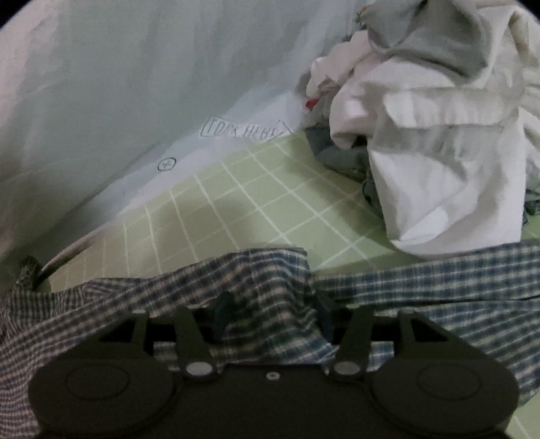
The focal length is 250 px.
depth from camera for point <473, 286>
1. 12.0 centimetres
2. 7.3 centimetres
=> 1.
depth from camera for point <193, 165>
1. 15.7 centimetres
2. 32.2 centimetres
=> 2.
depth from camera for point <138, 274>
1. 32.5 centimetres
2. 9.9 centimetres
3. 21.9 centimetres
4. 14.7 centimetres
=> 3.
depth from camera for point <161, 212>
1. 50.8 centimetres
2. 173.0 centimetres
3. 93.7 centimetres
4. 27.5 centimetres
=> 4.
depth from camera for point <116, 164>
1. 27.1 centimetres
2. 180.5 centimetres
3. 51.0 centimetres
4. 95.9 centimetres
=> 1.
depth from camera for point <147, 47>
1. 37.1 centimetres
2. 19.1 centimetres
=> 2.
